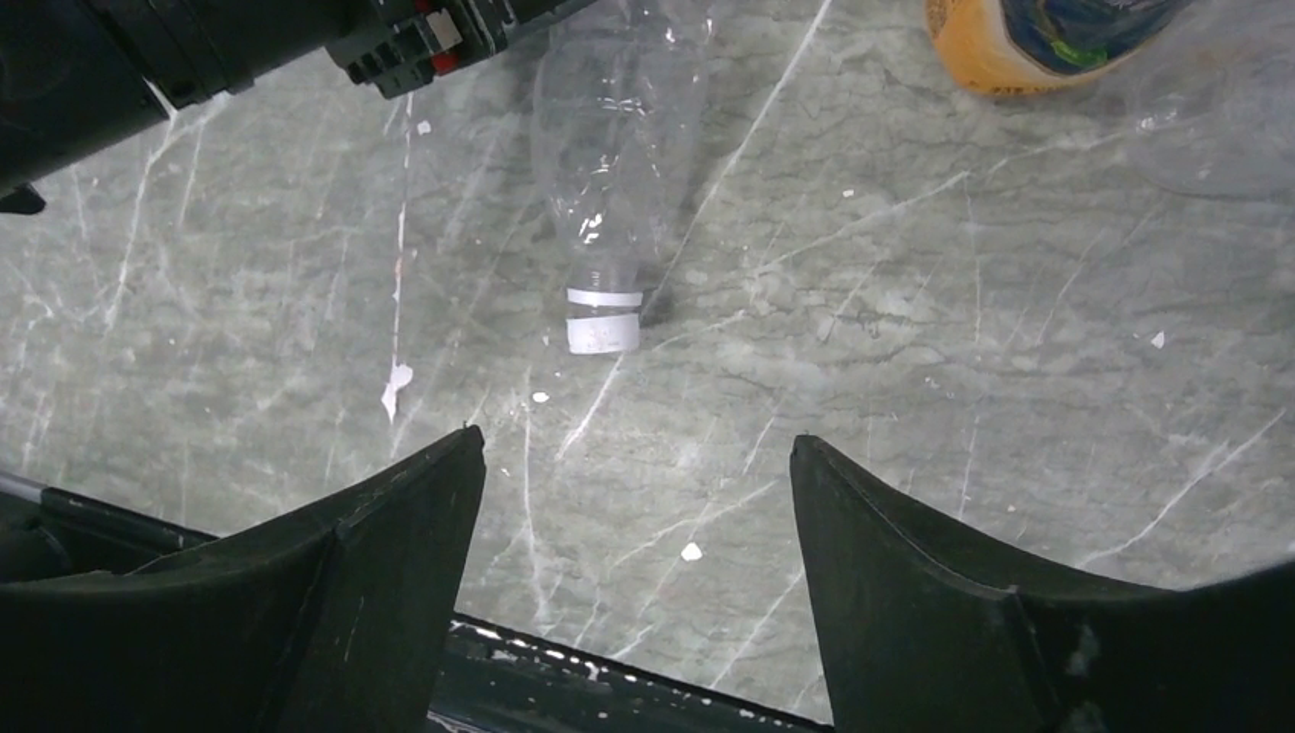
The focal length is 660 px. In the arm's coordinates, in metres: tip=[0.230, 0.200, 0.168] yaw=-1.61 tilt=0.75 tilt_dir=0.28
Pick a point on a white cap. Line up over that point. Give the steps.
White cap: at (605, 335)
Spot straight below the gripper: (748, 347)
Gap right in the picture ≈ -0.064 m
Gap up in the picture ≈ 0.004 m
Picture right, in the arm's axes = (cos(yaw), sin(yaw)) = (cos(-1.61), sin(-1.61)) = (-0.039, -0.999)
Picture up, in the arm's axes = (-sin(yaw), cos(yaw)) = (0.999, -0.039)
Move = gap right × picture right + gap up × picture up = -0.064 × (-0.039, -0.999) + 0.004 × (0.999, -0.039) = (0.006, 0.064) m
Target = tip + move = (0.230, 0.200) + (0.006, 0.064) = (0.236, 0.264) m
Length of the move = √(0.006² + 0.064²) = 0.064 m
Lined up already (within 0.02 m)? 0.064 ≥ 0.02, so no
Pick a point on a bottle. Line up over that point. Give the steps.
Bottle: at (622, 67)
Spot straight below the gripper: (748, 347)
Gap right in the picture ≈ -0.058 m
Gap up in the picture ≈ 0.123 m
Picture right, in the arm's axes = (cos(yaw), sin(yaw)) = (cos(-1.61), sin(-1.61)) = (-0.039, -0.999)
Picture up, in the arm's axes = (-sin(yaw), cos(yaw)) = (0.999, -0.039)
Move = gap right × picture right + gap up × picture up = -0.058 × (-0.039, -0.999) + 0.123 × (0.999, -0.039) = (0.125, 0.053) m
Target = tip + move = (0.230, 0.200) + (0.125, 0.053) = (0.355, 0.253) m
Length of the move = √(0.125² + 0.053²) = 0.136 m
Lined up already (within 0.02 m)? 0.136 ≥ 0.02, so no
